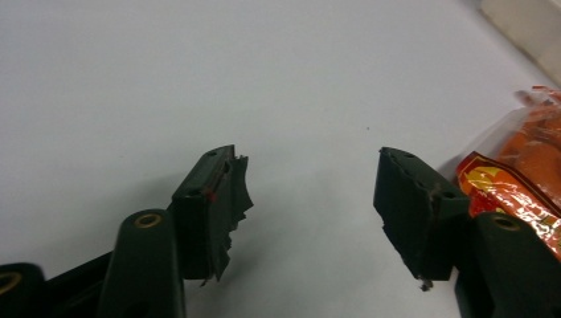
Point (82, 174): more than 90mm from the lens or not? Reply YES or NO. YES
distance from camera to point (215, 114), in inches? Somewhere near 6.3in.
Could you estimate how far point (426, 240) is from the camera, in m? It's roughly 0.073m from the lens.
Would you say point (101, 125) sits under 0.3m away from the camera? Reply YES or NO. YES
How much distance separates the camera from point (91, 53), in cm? It's about 15.7cm away.
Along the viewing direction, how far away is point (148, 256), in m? I'd estimate 0.056m.
